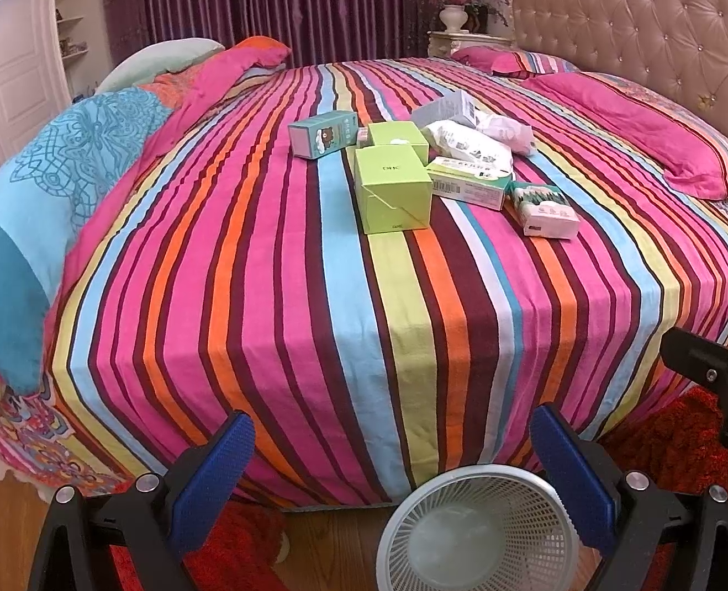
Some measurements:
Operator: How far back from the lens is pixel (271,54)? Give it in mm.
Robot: 1036 millimetres or so.
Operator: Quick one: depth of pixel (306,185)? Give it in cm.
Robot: About 36.1 centimetres from the camera.
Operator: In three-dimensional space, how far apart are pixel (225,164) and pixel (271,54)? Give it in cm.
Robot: I get 96.1 centimetres.
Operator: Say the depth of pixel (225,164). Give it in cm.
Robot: Roughly 44.3 centimetres.
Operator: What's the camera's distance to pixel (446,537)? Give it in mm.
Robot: Maybe 472 millimetres.
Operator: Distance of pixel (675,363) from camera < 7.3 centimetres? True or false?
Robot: False.
